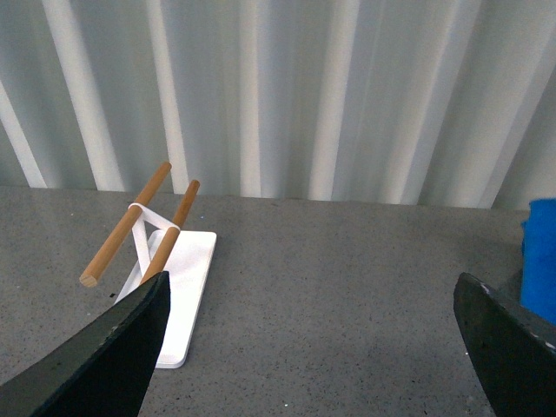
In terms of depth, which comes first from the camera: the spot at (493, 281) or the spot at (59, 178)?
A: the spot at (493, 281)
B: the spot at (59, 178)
A
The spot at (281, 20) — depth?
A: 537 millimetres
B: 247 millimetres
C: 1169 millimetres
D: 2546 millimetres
A
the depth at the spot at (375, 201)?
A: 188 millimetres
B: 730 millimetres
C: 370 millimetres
B
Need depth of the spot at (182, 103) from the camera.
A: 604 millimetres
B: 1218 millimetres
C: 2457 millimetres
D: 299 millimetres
A
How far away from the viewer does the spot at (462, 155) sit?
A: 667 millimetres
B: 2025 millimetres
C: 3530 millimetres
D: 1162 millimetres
A
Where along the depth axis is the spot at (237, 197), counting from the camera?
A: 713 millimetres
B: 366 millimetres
A
